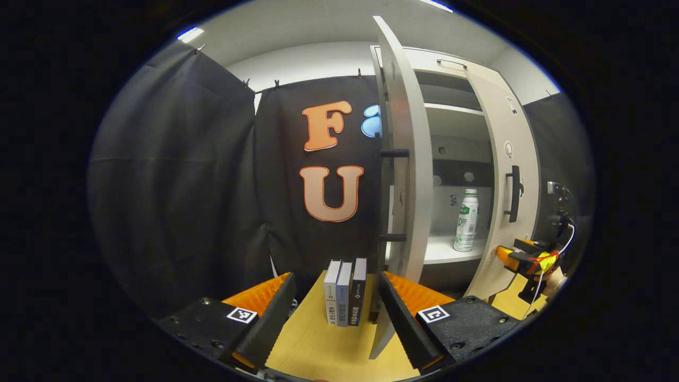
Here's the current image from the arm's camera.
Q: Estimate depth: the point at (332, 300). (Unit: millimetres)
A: 427 mm
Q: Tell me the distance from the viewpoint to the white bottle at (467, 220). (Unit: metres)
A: 0.371 m
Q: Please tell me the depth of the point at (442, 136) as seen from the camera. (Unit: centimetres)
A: 57.5 cm
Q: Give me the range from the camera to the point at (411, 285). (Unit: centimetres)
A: 10.8 cm
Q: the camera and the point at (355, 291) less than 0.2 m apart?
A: nope
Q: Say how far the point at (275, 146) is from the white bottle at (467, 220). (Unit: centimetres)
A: 98.6 cm
